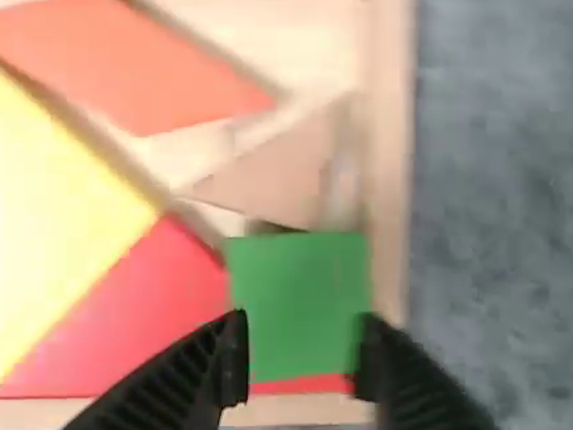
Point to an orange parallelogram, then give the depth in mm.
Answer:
(113, 62), 144 mm

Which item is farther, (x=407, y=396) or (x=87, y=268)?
(x=87, y=268)

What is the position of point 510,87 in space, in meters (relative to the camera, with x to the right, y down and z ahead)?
(0.058, -0.033, 0.154)

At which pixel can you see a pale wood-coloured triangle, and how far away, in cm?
(277, 180), 15.3 cm

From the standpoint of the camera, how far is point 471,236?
16.1 cm

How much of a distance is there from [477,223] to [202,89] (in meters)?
0.08

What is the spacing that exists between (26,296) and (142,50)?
0.223 ft

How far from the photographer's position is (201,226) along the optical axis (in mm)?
154

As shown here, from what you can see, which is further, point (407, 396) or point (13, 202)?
point (13, 202)

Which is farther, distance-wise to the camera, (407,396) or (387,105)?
(387,105)

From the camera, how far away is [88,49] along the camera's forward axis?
143 millimetres

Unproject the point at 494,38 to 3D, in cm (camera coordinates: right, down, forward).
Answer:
(5.3, -4.5, 15.2)

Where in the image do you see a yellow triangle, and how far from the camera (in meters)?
(15, 199), 0.146 meters

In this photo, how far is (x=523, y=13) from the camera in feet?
0.50

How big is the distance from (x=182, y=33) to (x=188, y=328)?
0.07 m

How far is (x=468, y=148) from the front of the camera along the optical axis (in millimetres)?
156

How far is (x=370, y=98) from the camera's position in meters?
0.15

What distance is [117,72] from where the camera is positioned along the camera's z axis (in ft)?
0.47

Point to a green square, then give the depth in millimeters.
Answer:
[295,298], 140 millimeters

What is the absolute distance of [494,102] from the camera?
155 millimetres

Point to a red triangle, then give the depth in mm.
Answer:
[113,323], 152 mm

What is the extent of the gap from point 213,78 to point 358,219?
52 millimetres

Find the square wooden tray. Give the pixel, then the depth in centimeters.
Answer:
(388, 121), 15.2 centimeters
